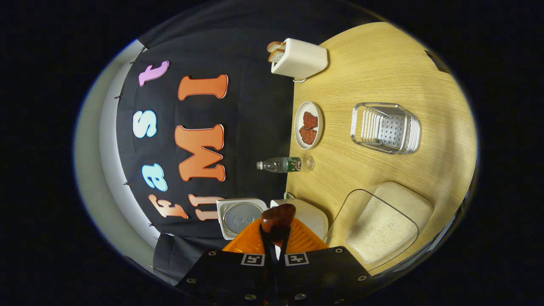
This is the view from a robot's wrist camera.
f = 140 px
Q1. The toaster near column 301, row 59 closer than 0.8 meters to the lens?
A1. yes

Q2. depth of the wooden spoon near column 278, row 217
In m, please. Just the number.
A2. 0.105

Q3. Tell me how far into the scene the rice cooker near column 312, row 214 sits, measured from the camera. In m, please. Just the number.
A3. 0.354

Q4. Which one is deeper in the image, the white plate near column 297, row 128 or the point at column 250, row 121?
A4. point at column 250, row 121

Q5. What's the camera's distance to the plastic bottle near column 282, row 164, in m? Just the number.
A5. 0.484

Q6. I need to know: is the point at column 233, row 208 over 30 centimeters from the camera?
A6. yes

